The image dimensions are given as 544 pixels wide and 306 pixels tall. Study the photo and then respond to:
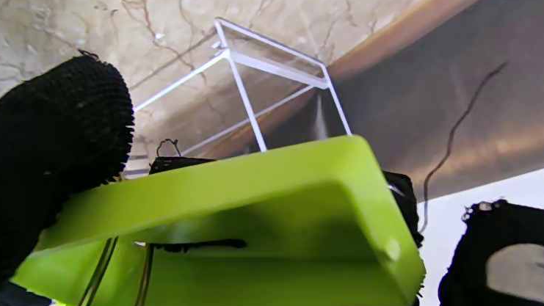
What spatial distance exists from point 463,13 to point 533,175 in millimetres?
178

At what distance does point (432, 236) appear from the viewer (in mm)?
452

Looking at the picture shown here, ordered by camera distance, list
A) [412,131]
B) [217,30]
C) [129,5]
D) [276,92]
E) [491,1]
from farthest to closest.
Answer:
1. [276,92]
2. [412,131]
3. [491,1]
4. [217,30]
5. [129,5]

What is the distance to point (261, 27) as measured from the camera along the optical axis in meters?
0.374

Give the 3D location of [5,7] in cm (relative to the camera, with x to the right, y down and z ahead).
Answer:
(-15.2, -8.3, 23.5)

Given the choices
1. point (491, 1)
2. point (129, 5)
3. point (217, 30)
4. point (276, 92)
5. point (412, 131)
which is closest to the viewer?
point (129, 5)

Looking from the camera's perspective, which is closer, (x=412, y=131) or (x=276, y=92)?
(x=412, y=131)

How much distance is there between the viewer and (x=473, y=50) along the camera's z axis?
1.334 feet

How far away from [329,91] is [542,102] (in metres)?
0.269

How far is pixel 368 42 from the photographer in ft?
1.641

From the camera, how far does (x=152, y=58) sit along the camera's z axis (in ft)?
1.172

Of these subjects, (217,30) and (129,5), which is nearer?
(129,5)

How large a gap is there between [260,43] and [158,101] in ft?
0.467

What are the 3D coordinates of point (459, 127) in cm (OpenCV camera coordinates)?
(20.0, -2.7, 42.2)

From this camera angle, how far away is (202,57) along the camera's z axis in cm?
39.2

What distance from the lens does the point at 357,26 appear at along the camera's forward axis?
17.96 inches

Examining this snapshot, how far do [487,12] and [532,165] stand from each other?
157 millimetres

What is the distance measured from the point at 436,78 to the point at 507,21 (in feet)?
0.283

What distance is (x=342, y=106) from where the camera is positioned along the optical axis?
548 millimetres

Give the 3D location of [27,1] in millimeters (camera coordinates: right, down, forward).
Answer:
(-140, -87, 237)

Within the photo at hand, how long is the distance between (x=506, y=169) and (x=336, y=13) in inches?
8.96

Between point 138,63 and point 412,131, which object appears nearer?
point 138,63

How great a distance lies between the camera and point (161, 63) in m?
0.372
